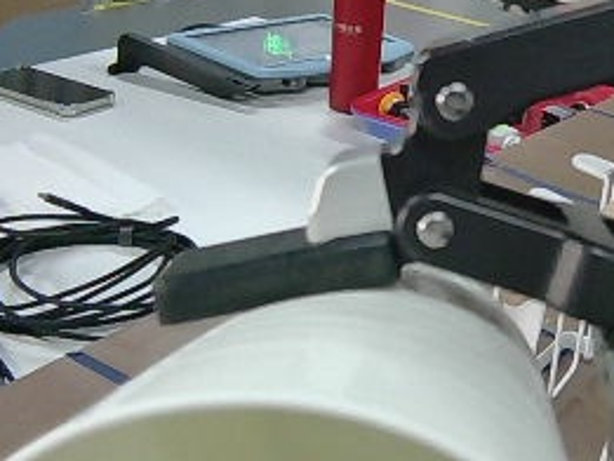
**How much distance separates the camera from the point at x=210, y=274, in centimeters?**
17.0 cm

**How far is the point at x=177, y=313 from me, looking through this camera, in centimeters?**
17.4 cm

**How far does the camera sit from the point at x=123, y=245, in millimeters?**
1043 mm

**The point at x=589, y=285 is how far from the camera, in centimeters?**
15.8 cm

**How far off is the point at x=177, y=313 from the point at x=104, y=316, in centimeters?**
75.7 cm

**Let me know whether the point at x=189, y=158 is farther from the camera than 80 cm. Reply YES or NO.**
YES

